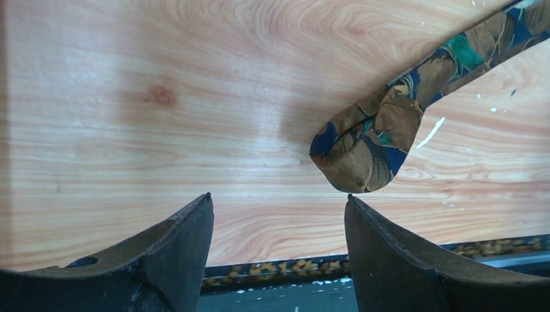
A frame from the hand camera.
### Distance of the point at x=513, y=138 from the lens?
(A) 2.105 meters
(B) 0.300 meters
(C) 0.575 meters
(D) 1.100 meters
(B)

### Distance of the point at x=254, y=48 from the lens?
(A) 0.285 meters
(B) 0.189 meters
(B)

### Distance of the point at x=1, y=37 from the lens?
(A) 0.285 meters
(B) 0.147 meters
(B)

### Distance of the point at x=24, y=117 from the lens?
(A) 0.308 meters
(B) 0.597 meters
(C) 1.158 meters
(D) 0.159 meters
(D)

